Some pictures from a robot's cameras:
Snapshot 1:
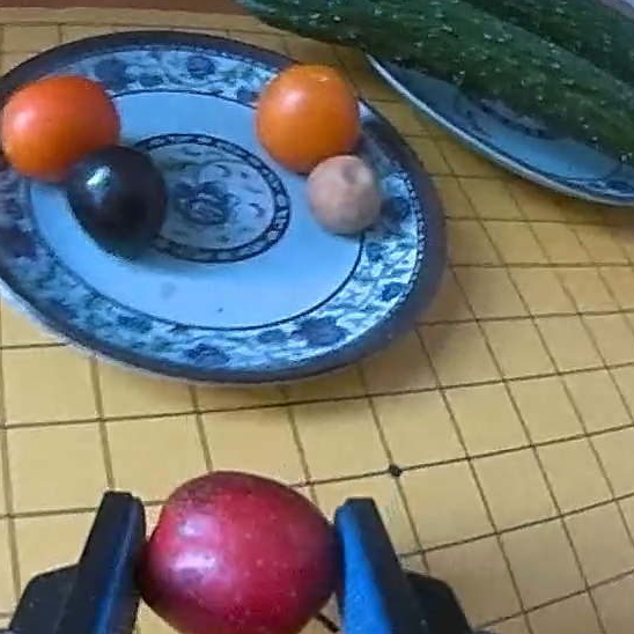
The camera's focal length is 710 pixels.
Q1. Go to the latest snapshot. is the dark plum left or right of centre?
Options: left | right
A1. left

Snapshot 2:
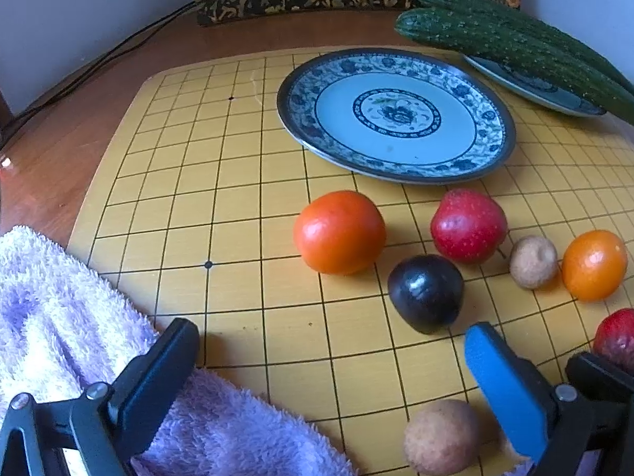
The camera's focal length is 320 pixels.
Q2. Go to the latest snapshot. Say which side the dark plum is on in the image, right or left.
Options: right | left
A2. right

